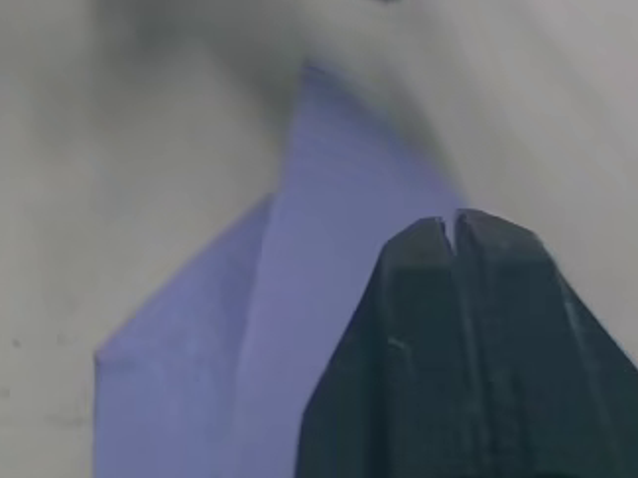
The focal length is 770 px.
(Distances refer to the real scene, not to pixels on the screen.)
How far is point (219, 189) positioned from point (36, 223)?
3.9cm

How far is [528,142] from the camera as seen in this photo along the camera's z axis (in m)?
0.191

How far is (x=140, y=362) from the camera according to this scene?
14.8cm

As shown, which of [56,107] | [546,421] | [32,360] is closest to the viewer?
[546,421]

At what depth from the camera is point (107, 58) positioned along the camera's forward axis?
0.670 feet

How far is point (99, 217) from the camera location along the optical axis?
0.171m

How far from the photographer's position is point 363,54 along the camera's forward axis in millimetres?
209

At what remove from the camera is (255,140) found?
0.187 meters

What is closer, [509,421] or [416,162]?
[509,421]

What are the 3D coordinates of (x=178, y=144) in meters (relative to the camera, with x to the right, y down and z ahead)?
(-0.033, -0.023, 0.186)

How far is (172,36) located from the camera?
21.1 centimetres

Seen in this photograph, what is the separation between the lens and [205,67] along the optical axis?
203 mm

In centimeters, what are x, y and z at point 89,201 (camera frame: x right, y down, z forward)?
(-5.0, -0.9, 17.4)

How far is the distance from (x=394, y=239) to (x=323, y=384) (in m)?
0.021

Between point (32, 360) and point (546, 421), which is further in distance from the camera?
point (32, 360)

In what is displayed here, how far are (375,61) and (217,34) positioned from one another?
44 millimetres

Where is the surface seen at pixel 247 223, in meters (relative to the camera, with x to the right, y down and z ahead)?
(-0.015, -0.004, 0.170)

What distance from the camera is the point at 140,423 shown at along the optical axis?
0.458 ft

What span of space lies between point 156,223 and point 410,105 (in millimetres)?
71

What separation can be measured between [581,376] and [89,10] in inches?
7.46

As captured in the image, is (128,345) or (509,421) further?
(128,345)

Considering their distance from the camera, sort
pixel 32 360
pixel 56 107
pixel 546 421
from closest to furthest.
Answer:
pixel 546 421 → pixel 32 360 → pixel 56 107
